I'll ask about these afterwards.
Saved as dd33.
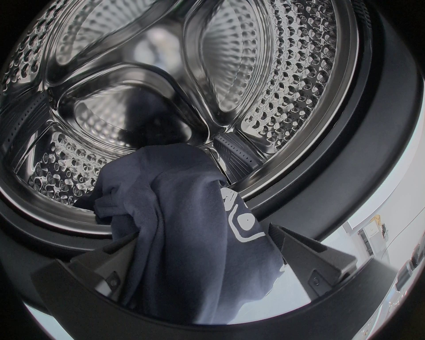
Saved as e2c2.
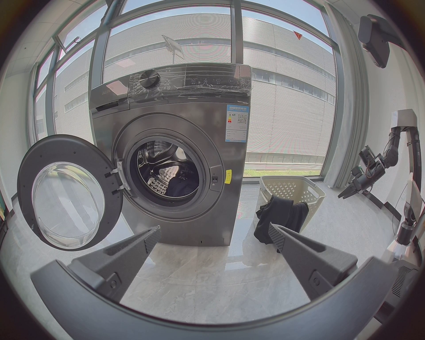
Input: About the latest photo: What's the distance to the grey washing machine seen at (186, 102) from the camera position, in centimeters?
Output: 29.5
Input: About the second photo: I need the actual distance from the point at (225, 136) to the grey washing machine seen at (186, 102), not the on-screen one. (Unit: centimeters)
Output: 15.3
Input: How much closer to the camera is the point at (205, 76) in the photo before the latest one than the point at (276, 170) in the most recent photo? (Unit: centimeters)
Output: 110.7
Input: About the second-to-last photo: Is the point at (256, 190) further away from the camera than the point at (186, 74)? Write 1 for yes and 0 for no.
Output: 0
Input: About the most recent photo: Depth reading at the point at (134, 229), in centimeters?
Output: 54.5
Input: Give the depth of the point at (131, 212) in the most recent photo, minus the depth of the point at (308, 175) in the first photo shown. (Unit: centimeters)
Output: 39.1
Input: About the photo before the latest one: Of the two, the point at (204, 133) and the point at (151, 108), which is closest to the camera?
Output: point at (151, 108)
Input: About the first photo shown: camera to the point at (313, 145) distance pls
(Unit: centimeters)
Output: 8.9
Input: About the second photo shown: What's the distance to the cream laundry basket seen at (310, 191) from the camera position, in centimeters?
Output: 61.1
